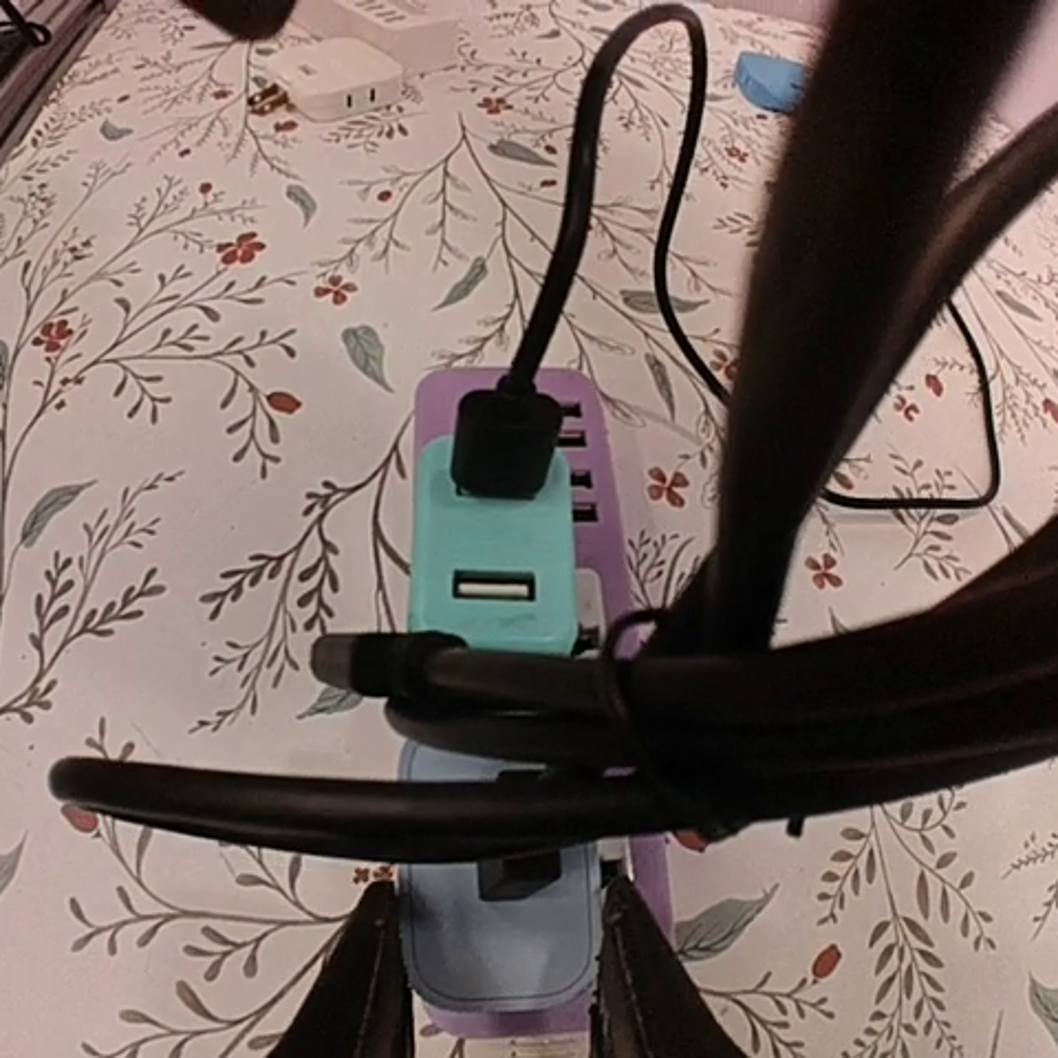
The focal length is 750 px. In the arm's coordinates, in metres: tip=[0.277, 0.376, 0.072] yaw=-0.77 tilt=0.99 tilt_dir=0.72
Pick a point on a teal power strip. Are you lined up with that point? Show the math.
Teal power strip: at (494, 560)
Where the gripper would land, going straight down: (499, 911)
Error right in the image ≈ 0.000 m
Error up in the image ≈ 0.049 m
Image right, in the arm's axes = (cos(yaw), sin(yaw)) = (cos(-0.77), sin(-0.77)) = (0.718, -0.696)
Image up, in the arm's axes = (-sin(yaw), cos(yaw)) = (0.696, 0.718)
Move = error right * image right + error up * image up = 0.000 * (0.718, -0.696) + 0.049 * (0.696, 0.718) = (0.034, 0.035) m
Goal = tip + move = (0.277, 0.376) + (0.034, 0.035) = (0.311, 0.411) m
Length of the move = sqrt(0.034^2 + 0.035^2) = 0.049 m
Lined up (within 0.02 m)? 0.049 >= 0.02, so no
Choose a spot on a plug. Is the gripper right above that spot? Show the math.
Plug: at (510, 428)
Where the gripper would land, going straight down: (499, 911)
Error right in the image ≈ 0.001 m
Error up in the image ≈ 0.062 m
Image right, in the arm's axes = (cos(yaw), sin(yaw)) = (cos(-0.77), sin(-0.77)) = (0.718, -0.696)
Image up, in the arm's axes = (-sin(yaw), cos(yaw)) = (0.696, 0.718)
Move = error right * image right + error up * image up = 0.001 * (0.718, -0.696) + 0.062 * (0.696, 0.718) = (0.044, 0.044) m
Goal = tip + move = (0.277, 0.376) + (0.044, 0.044) = (0.321, 0.420) m
Length of the move = sqrt(0.044^2 + 0.044^2) = 0.062 m
Lined up (within 0.02 m)? 0.062 >= 0.02, so no
